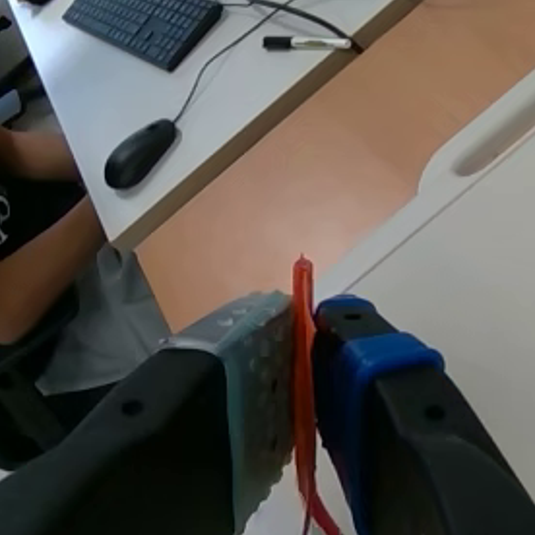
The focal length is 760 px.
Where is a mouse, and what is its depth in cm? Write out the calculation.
Pixel: (146, 146)
Edge pixels: (109, 184), (172, 121)
Size in the image = √((172 - 109)² + (184 - 121)²) = 89 px
True size ≈ 10.4 cm
Depth = focal length × true size / size in the image = 760 × 10.4 / 89 = 88.8 cm
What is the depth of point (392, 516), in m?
0.093
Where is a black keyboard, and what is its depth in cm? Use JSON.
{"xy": [150, 20], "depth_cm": 105.9}
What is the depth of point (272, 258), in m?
0.724
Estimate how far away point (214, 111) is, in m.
0.883
